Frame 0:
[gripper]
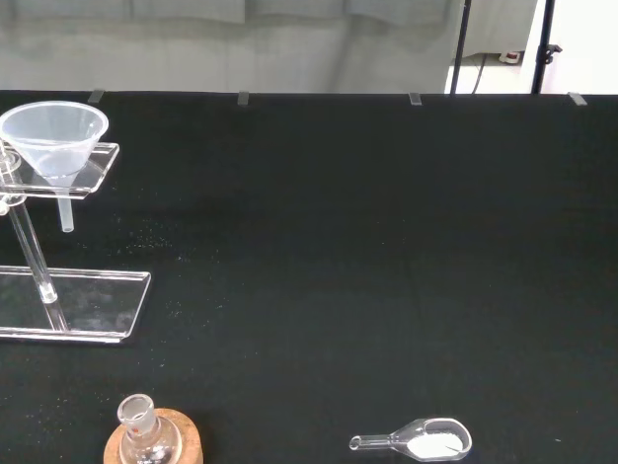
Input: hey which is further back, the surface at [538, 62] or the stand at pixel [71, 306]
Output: the surface at [538, 62]
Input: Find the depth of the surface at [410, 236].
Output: 769 mm
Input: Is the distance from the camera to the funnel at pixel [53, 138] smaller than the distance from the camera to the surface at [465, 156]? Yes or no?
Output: yes
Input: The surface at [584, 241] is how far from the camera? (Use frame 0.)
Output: 771 mm
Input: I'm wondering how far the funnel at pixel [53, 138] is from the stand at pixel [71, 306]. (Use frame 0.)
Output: 200 mm
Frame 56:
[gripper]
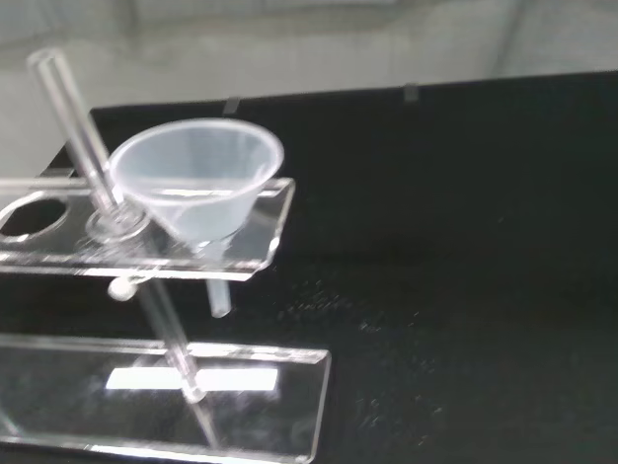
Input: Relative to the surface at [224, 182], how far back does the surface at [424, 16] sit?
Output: 782 mm
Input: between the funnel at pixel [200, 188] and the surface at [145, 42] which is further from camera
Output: the surface at [145, 42]
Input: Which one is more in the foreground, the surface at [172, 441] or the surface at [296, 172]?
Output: the surface at [172, 441]
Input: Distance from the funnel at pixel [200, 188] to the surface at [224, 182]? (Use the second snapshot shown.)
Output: 14 mm
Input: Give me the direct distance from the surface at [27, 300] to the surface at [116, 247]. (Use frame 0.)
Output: 119 mm
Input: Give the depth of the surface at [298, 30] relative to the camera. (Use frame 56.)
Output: 1136 mm
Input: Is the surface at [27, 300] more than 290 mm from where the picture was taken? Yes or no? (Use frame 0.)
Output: yes
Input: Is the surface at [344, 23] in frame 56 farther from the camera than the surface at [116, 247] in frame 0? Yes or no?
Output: yes
